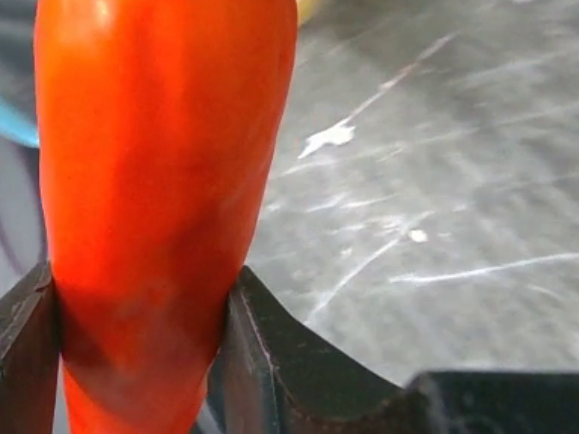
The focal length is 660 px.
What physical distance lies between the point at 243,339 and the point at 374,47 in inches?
13.46

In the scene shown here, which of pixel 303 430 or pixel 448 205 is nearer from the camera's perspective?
pixel 303 430

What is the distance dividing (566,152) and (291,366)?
31.7 centimetres

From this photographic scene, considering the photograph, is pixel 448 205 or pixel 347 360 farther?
pixel 448 205

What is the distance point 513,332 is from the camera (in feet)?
1.252

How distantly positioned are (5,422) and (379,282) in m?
0.348

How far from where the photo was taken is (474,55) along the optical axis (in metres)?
0.387

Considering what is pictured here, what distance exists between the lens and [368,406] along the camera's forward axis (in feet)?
0.241

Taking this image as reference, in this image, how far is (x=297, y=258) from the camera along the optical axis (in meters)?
0.443

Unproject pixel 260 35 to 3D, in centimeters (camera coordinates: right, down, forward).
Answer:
(-0.4, -2.6, 9.4)

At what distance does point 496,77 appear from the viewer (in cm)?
38.1

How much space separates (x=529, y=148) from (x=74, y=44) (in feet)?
1.073

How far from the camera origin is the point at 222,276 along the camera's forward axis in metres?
0.120

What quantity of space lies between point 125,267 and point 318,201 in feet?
1.080

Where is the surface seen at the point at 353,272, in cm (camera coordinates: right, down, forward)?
(3.8, 3.4, 42.4)

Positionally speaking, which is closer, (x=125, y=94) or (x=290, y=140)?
(x=125, y=94)

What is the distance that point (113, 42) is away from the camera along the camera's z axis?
0.282ft

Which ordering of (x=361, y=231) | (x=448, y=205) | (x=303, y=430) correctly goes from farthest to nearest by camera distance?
(x=361, y=231)
(x=448, y=205)
(x=303, y=430)

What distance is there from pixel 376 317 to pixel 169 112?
0.342m

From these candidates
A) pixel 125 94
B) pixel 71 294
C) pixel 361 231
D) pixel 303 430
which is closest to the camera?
pixel 303 430

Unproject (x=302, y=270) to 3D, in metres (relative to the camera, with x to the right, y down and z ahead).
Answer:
(0.006, 0.035, 0.442)

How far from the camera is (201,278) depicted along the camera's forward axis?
4.57 inches

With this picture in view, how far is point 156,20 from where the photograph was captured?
85 mm
